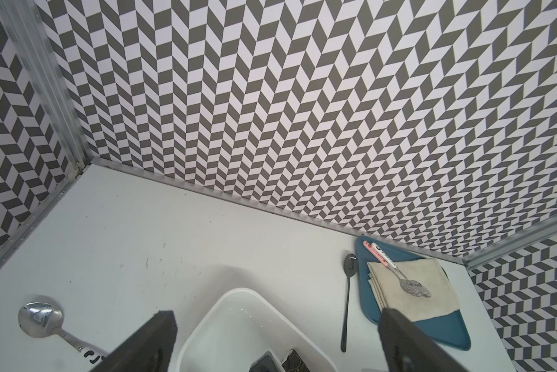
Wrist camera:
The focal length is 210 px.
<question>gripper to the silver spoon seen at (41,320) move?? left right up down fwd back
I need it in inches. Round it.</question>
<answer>I'd say 13 inches left, 9 inches down and 6 inches forward.</answer>
